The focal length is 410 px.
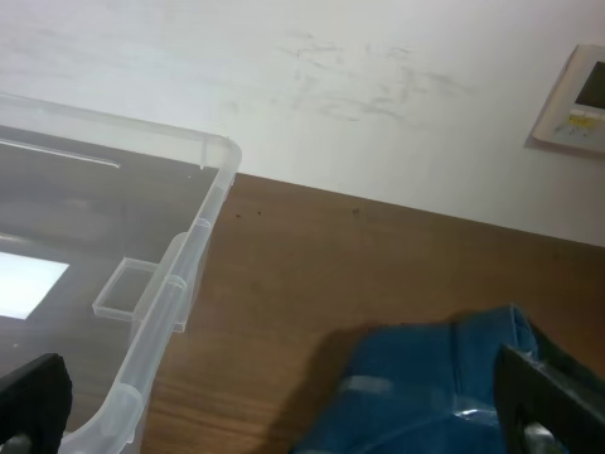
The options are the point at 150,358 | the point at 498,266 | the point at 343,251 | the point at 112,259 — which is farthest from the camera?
the point at 498,266

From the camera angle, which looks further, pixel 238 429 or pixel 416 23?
pixel 416 23

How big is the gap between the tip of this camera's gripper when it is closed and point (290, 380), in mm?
230

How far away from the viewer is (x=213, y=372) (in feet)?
0.97

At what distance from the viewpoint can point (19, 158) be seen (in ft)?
1.06

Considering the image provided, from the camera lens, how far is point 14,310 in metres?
0.29

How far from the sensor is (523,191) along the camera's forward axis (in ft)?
2.14

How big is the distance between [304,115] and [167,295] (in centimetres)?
47.7

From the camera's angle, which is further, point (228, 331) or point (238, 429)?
point (228, 331)

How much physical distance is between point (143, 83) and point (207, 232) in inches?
17.71

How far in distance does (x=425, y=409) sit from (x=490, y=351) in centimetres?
5.7

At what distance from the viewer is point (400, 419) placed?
23.4 centimetres

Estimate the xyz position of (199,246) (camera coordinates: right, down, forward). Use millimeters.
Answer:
(-51, 10, 200)

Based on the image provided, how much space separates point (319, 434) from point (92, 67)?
56.5 centimetres

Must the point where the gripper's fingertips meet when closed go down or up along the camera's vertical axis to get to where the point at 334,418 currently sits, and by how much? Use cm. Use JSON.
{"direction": "down", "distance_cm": 7.8}

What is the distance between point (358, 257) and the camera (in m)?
0.49

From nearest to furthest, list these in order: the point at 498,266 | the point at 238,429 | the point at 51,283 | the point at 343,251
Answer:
the point at 238,429, the point at 51,283, the point at 343,251, the point at 498,266

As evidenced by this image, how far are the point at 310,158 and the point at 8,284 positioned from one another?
430mm

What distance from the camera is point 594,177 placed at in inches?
25.30

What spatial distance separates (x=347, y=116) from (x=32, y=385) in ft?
1.87

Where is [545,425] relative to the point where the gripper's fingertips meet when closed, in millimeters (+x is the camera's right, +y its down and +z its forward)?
(50, -1, -22)

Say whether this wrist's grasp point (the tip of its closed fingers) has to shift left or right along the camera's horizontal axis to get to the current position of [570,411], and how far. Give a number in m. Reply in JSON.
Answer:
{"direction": "right", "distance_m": 0.053}

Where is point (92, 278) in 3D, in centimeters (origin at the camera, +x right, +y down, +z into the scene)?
(-18.5, 4.5, 34.3)

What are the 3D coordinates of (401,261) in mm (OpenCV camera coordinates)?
(118, 42, 509)

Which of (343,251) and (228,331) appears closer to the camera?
(228,331)

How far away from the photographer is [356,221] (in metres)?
0.57

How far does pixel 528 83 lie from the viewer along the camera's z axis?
0.58 meters
